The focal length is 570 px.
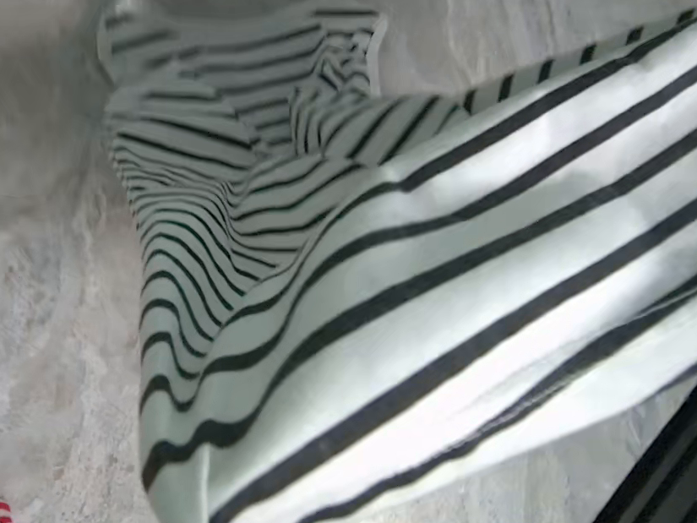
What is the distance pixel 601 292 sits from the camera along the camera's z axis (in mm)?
173

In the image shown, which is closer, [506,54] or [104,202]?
[104,202]

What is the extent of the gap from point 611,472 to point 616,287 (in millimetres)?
420

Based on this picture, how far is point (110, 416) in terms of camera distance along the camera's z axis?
0.360 m

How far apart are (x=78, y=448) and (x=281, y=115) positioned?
0.276 meters

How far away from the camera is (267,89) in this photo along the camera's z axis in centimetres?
45.6

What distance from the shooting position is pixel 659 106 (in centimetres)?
21.1

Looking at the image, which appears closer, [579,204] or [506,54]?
[579,204]

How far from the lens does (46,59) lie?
1.254 feet

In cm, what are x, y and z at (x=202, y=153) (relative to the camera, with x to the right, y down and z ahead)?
(-10.6, -7.2, 39.3)

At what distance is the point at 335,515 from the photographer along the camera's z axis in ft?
0.392

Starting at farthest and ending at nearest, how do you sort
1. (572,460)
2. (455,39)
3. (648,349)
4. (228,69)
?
(455,39) → (572,460) → (228,69) → (648,349)

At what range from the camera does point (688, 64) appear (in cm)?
22.0

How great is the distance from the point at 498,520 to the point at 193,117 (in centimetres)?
36.6

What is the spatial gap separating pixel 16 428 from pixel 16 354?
4.4 centimetres

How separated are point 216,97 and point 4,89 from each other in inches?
6.32

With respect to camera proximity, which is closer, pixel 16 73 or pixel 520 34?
pixel 16 73

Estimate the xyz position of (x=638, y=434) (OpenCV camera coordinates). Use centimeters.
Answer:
(22.8, 13.3, 56.6)

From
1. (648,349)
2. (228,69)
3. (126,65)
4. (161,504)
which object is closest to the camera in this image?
(161,504)

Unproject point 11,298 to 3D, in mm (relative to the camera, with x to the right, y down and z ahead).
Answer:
(-226, 25, 342)

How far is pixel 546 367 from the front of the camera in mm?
161

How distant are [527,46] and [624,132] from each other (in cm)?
45.0

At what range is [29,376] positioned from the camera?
339 mm
